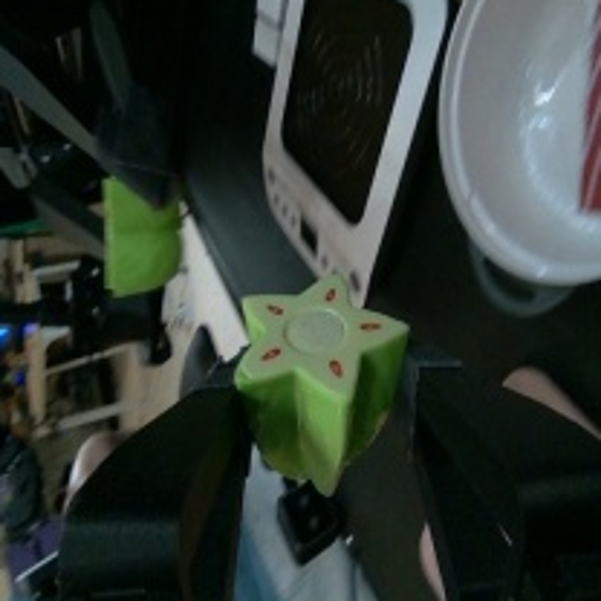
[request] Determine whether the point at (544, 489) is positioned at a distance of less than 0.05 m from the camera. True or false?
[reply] false
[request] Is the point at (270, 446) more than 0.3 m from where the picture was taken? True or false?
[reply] false
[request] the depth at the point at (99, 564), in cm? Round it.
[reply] 7 cm
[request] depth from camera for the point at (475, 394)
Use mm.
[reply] 99 mm
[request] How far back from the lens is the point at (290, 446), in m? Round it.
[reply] 0.12 m
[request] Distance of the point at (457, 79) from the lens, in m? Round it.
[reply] 0.22 m
